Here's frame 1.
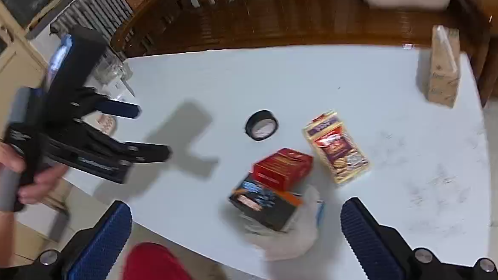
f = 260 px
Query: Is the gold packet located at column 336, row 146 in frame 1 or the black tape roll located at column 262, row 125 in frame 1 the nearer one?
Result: gold packet
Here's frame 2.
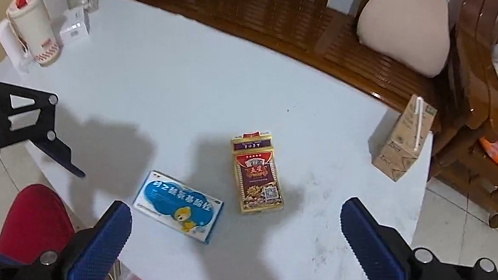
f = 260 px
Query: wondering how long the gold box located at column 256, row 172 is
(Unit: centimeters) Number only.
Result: 10.5
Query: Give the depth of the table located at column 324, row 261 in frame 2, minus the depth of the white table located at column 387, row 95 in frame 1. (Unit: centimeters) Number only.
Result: -11.3
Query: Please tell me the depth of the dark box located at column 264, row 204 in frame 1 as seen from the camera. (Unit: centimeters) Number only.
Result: 33.6
